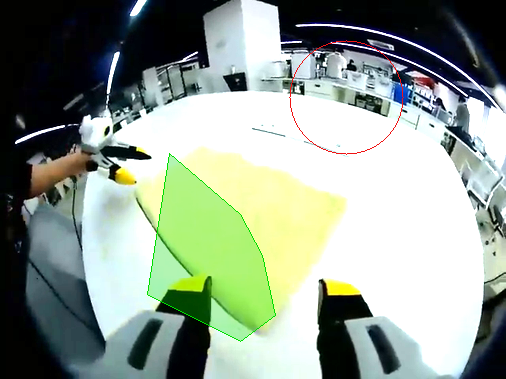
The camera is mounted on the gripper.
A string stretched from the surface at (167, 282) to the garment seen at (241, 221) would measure 0.13 m.
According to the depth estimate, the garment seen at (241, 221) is 0.23 m from the camera.
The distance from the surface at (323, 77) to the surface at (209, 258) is 2.89 m.
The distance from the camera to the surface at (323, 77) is 1.96 m.
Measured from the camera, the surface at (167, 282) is 0.17 m away.
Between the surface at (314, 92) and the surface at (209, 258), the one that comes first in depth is the surface at (209, 258).
